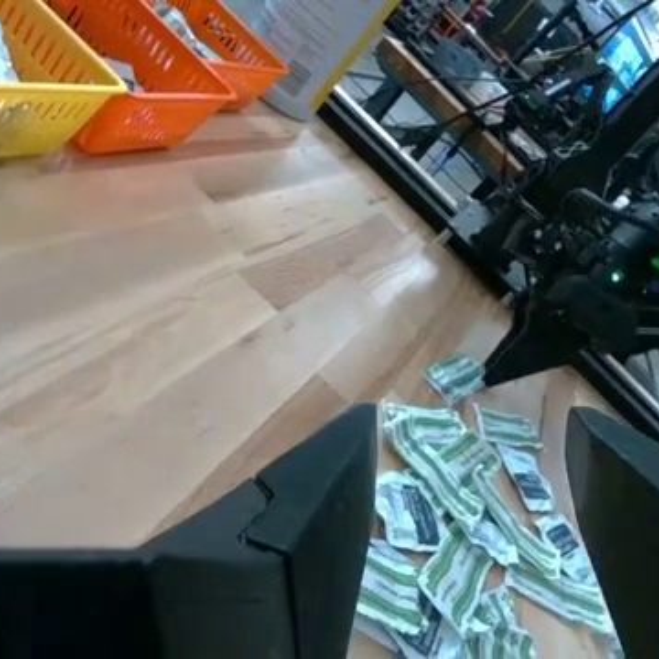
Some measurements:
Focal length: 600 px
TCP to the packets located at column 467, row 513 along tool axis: 0.21 m
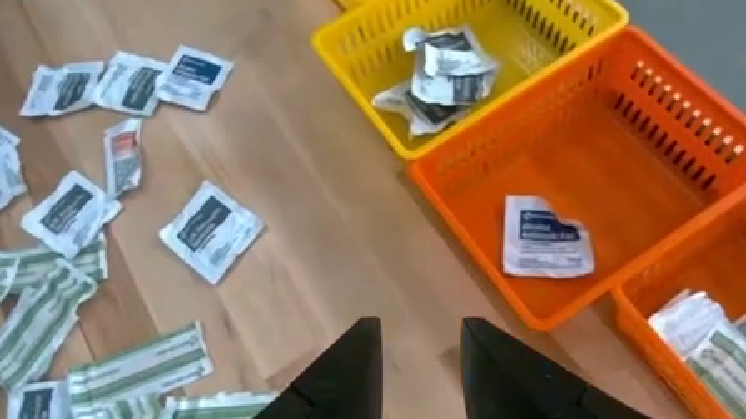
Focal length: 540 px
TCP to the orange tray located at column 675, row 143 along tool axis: 0.22 m
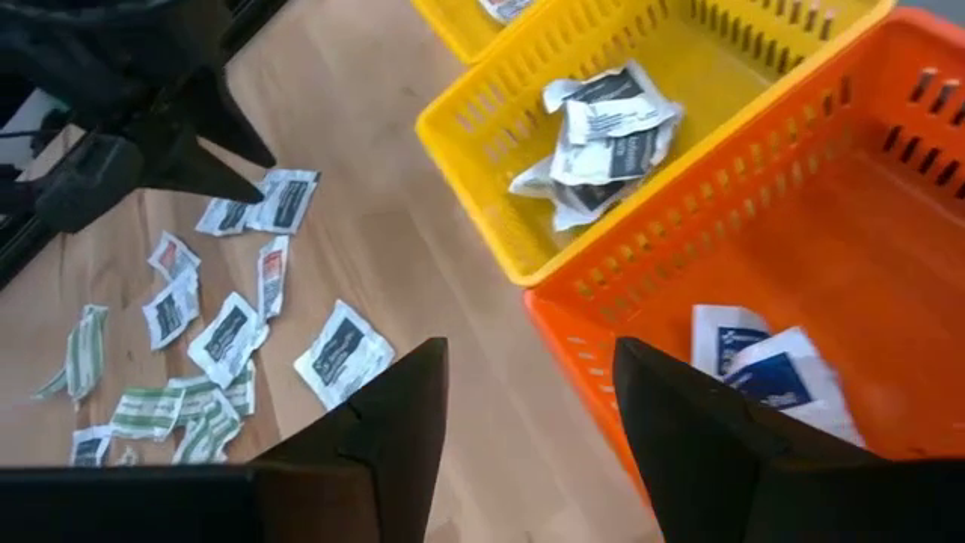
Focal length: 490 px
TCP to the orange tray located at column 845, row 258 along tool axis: 0.08 m
